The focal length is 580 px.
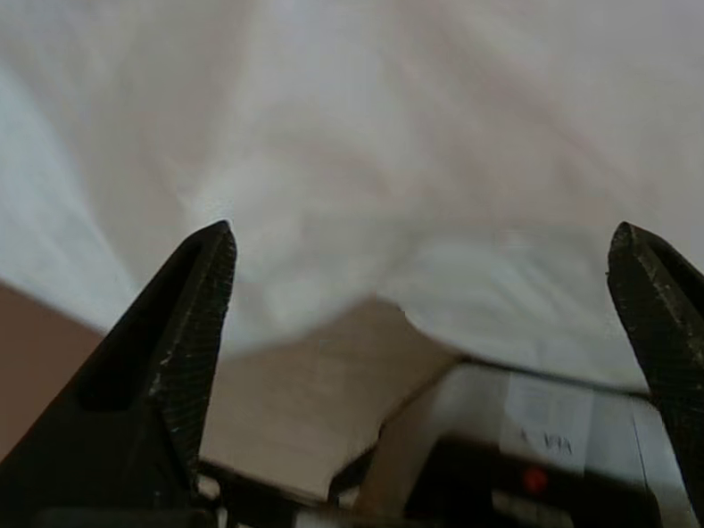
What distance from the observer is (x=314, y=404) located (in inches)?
46.27

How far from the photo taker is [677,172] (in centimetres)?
28.1

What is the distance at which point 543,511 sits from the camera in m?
0.68

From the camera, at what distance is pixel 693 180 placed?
0.911 ft

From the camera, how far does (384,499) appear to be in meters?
0.77
